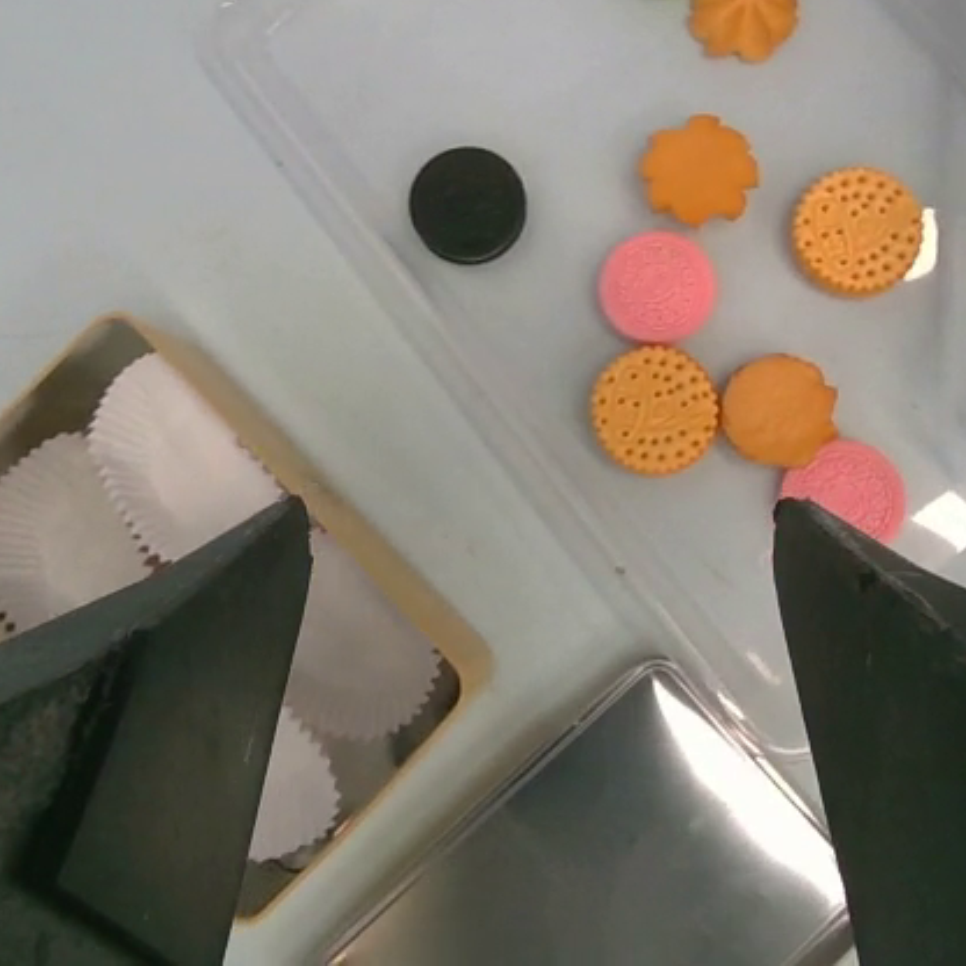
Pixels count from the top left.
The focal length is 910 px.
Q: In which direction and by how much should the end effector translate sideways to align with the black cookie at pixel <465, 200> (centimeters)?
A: left 3.0 centimeters
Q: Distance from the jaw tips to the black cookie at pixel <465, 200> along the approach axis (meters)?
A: 0.211 meters
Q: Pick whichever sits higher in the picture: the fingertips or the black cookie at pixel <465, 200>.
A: the black cookie at pixel <465, 200>
